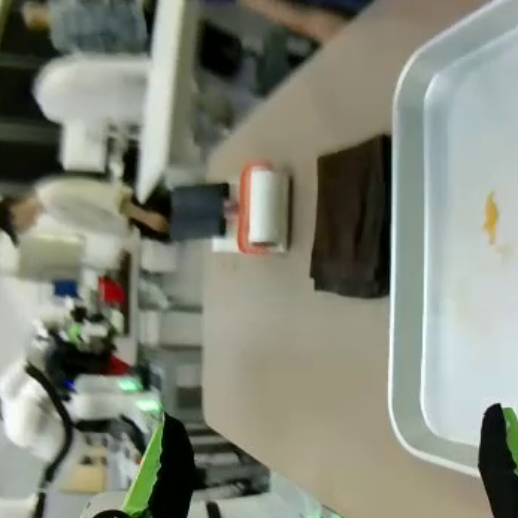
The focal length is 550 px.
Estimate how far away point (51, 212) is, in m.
2.435
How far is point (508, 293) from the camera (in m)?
0.393
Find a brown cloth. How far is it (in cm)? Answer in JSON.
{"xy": [354, 190], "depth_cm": 59.9}
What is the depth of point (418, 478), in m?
0.473
